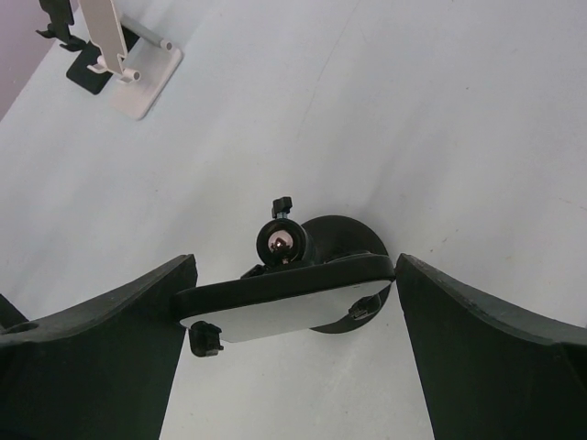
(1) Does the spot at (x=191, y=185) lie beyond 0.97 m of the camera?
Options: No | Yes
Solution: No
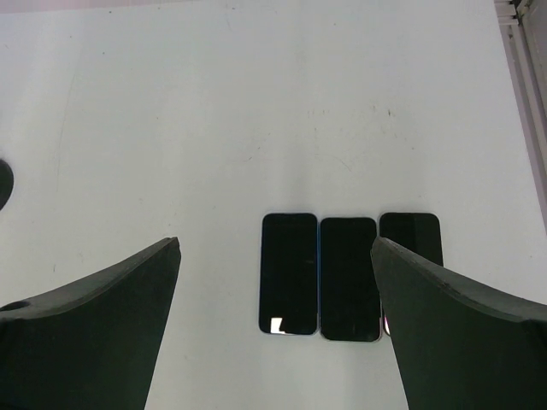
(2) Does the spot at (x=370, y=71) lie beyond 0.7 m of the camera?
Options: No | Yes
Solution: No
